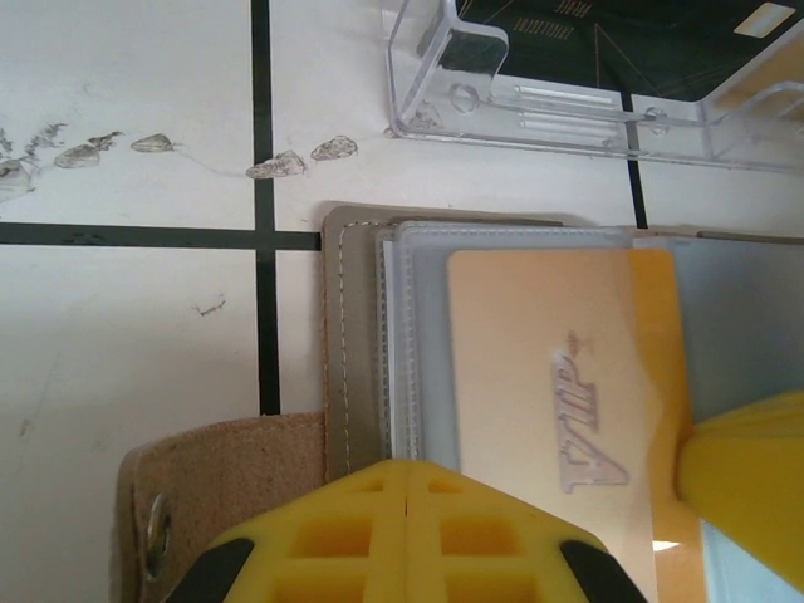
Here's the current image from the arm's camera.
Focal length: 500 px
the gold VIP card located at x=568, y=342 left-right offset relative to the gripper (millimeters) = right: 35
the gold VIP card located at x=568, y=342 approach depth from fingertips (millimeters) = 23
